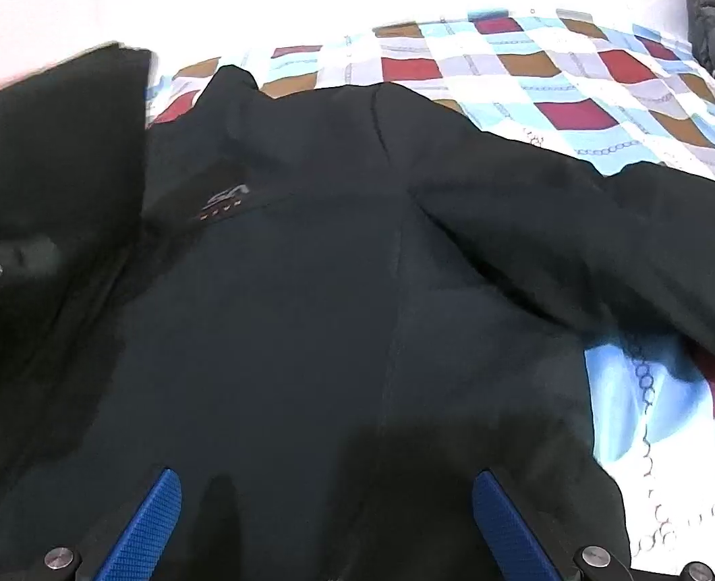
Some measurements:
**In this image, is the large black jacket at (299, 312) over 10 cm away from the camera?**
yes

**What is the distance between the camera and point (85, 368)? A rough figure will do. Reply in plain English.**
Seen from the camera, point (85, 368) lies at a depth of 17 cm.

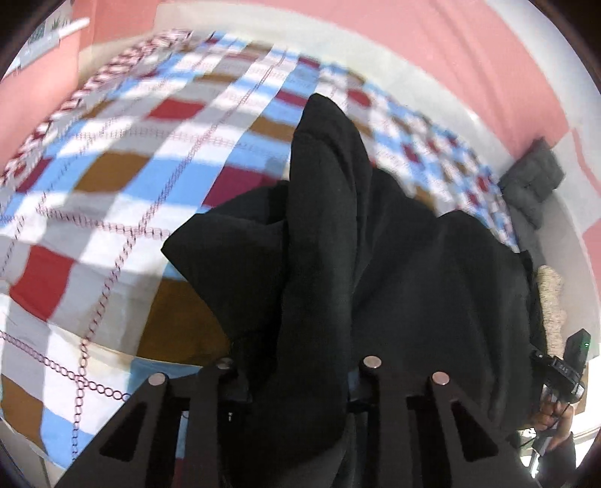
**In this image, is the checked bedspread at (113, 210) over 10 cm away from the camera?**
yes

**What is the distance between the camera and point (228, 372)? A rough figure will do. Reply in plain English.**
Seen from the camera, point (228, 372) lies at a depth of 7 cm.

